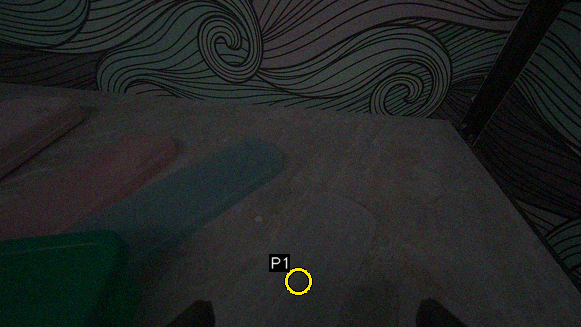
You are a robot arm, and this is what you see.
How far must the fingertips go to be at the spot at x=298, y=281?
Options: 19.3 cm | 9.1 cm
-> 9.1 cm
